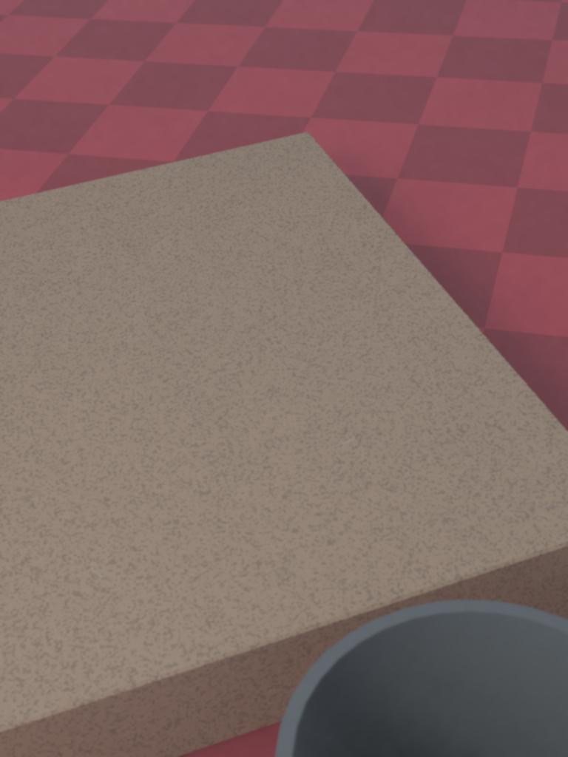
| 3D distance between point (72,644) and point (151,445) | 74 mm |
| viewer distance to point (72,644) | 301 mm |
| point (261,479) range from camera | 343 mm |
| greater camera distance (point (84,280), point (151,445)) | Point (84,280) |
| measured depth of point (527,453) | 345 mm |
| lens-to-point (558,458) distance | 342 mm |
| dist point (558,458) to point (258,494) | 84 mm |
